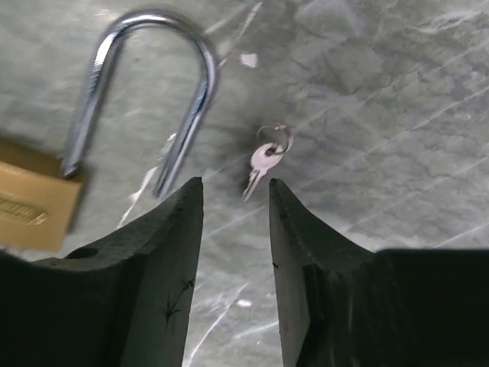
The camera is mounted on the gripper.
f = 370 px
If the arm adds an item to the right end of the row formed by the key seen at (266,157) and the brass padlock seen at (7,192), which one does it go next to, the key seen at (266,157) or the brass padlock seen at (7,192)?
the key
If you number the objects in this photo along a horizontal line so that the key seen at (266,157) gets a larger number than the brass padlock seen at (7,192), do you start counting from the left or right?
left
